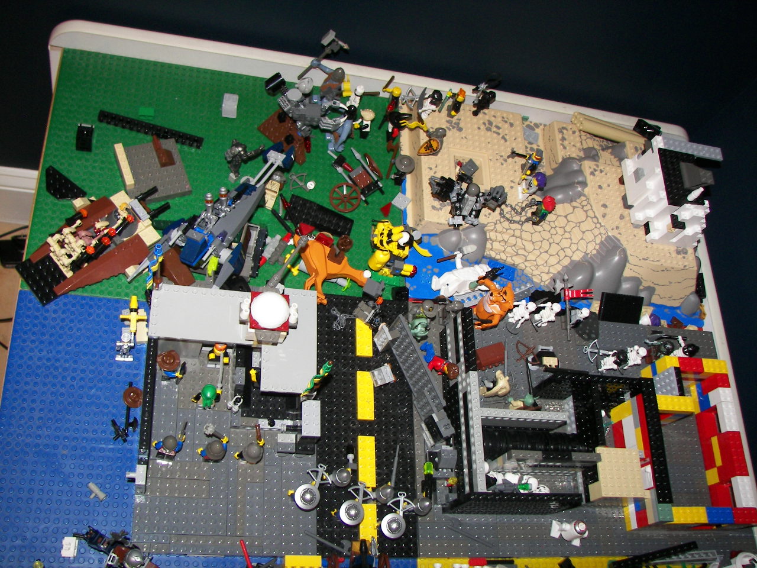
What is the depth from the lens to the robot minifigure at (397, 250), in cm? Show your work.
Opposite edges: (370, 256), (431, 256)
True span across the line of sight ≈ 6.5 cm
Span in the image = 431 − 370 = 61 px
Focal length ≈ 790 px
Distance = focal length × true span / span in the image = 790 × 6.5 / 61 = 84.2 cm
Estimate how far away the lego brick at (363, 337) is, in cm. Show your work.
Opposite edges: (360, 319), (361, 357)
True span across the line of sight ≈ 3.8 cm
Span in the image = √((361 − 360)² + (357 − 319)²) = 38 px
Distance = focal length × true span / span in the image = 790 × 3.8 / 38 = 79.0 cm
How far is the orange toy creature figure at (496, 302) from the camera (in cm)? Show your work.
Opposite edges: (492, 268), (491, 328)
True span across the line of sight ≈ 6.1 cm
Span in the image = √((492 − 491)² + (328 − 268)²) = 60 px
Distance = focal length × true span / span in the image = 790 × 6.1 / 60 = 80.3 cm
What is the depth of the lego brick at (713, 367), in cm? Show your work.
Opposite edges: (702, 366), (727, 366)
True span across the line of sight ≈ 2.7 cm
Span in the image = 727 − 702 = 25 px
Distance = focal length × true span / span in the image = 790 × 2.7 / 25 = 85.3 cm
